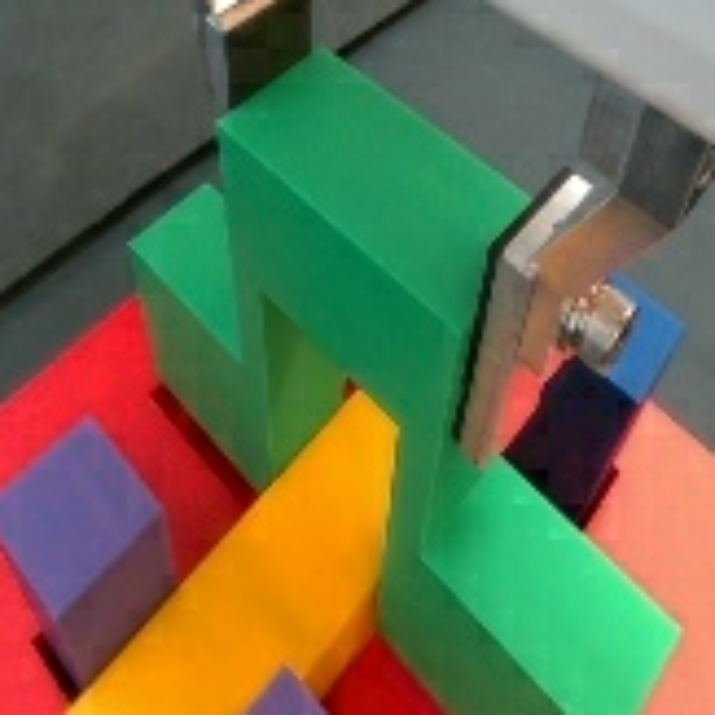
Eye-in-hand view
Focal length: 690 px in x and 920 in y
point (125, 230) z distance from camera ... 35.9 cm
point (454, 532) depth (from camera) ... 16.8 cm
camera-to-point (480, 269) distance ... 12.9 cm
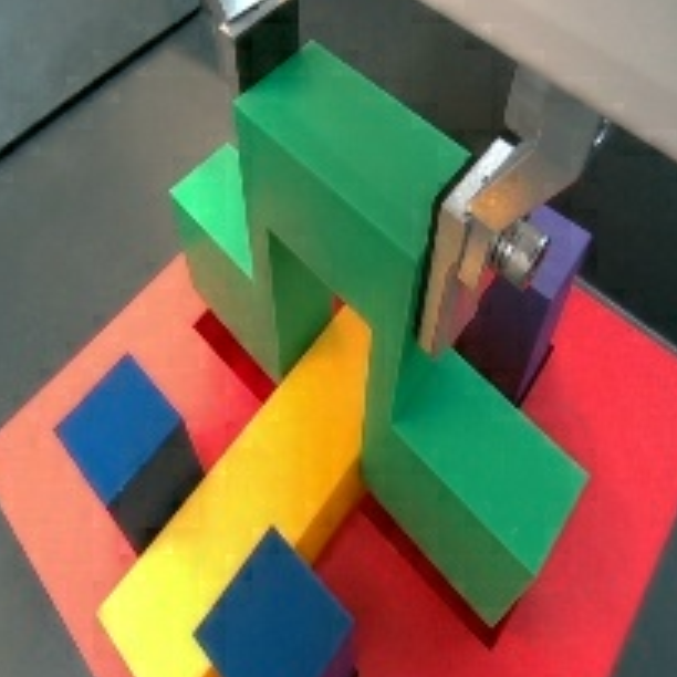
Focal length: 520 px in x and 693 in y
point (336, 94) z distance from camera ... 14.3 cm
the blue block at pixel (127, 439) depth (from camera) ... 15.8 cm
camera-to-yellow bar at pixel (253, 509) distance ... 17.5 cm
